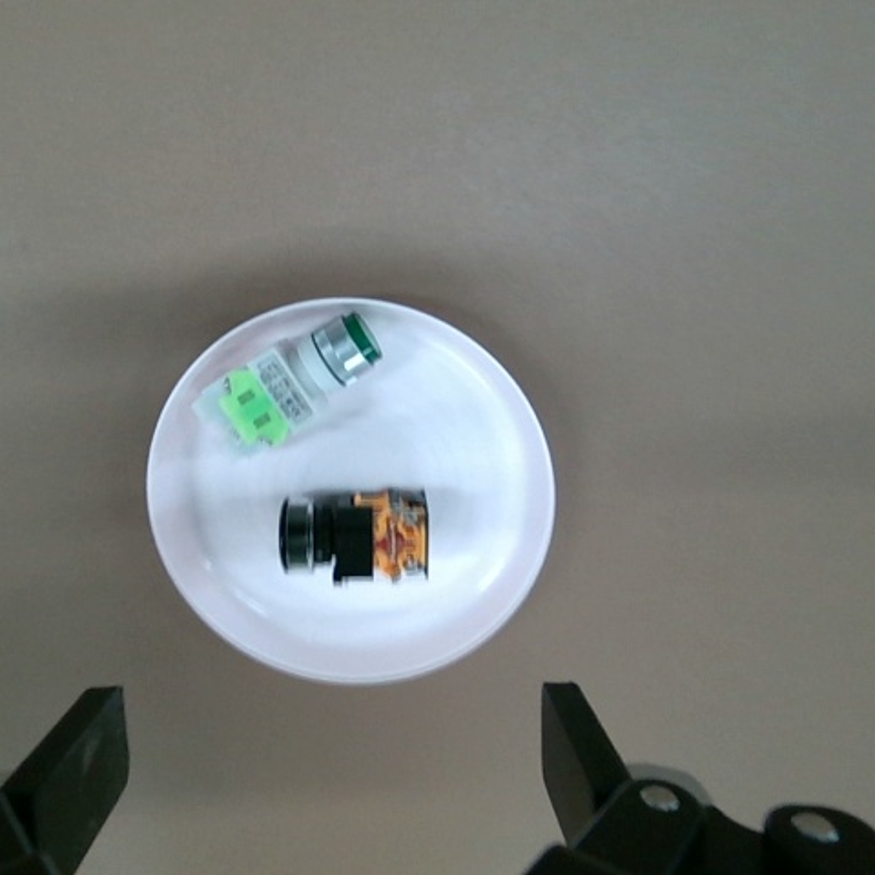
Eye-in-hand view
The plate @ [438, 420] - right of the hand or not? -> Yes
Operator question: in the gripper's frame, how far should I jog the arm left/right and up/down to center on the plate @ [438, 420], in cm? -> 3.9 cm right and 5.0 cm up
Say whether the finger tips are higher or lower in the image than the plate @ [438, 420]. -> Lower
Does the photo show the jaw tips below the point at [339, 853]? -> No
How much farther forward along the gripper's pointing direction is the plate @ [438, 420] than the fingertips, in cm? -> 16.5 cm
